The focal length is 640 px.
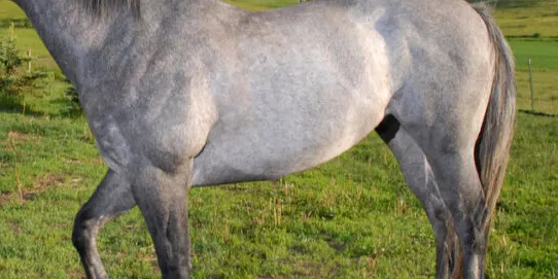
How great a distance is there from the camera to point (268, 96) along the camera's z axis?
3.81 m

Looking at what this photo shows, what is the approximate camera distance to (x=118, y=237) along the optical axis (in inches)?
260

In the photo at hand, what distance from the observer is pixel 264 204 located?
8027 mm

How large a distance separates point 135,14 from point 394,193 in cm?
599

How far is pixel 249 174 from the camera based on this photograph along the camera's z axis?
3.99m

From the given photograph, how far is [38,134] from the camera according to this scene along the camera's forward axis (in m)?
12.4

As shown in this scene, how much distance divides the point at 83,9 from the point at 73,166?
21.0 ft

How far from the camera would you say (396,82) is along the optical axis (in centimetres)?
423

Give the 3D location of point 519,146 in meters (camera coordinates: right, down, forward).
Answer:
(4.76, 0.12, 13.20)

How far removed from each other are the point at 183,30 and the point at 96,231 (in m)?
1.54

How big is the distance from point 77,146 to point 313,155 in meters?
8.11

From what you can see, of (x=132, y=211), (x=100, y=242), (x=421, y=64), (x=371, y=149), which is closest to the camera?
(x=421, y=64)

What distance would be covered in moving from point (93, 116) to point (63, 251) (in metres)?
2.85

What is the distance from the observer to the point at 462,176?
434 cm

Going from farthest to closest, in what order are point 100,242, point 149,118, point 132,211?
point 132,211
point 100,242
point 149,118

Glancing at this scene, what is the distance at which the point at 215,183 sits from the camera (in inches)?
159

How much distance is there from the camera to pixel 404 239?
22.7ft

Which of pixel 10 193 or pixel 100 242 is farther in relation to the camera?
pixel 10 193

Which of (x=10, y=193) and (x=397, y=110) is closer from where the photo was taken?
(x=397, y=110)

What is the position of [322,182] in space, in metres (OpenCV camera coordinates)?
(0.63, 0.62, 9.46)

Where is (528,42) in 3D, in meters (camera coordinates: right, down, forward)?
(23.73, -9.31, 62.69)

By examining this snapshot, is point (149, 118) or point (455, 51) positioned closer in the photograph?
point (149, 118)

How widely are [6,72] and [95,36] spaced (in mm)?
13220
